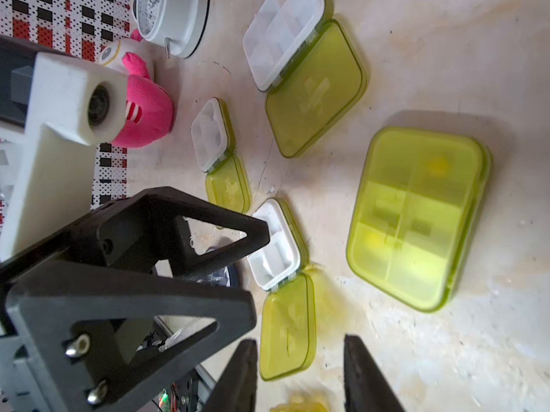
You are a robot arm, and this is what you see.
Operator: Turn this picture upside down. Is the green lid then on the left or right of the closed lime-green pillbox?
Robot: right
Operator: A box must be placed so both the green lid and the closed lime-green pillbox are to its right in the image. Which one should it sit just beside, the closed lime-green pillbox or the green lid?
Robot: the green lid
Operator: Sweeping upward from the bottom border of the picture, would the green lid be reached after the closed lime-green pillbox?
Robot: no
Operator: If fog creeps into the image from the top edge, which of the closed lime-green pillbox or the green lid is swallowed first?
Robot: the closed lime-green pillbox
